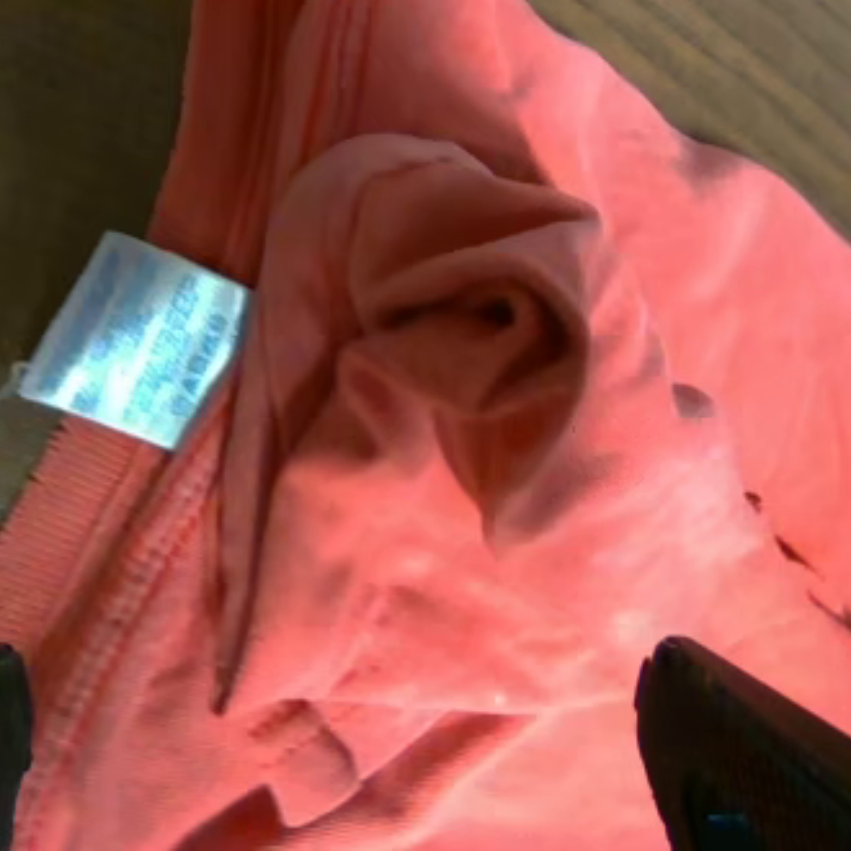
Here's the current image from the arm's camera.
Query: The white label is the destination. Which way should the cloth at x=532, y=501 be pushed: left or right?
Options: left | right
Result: left
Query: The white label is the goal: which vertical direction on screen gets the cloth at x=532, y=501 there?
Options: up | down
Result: up
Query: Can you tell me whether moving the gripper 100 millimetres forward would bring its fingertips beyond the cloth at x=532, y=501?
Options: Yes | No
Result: Yes
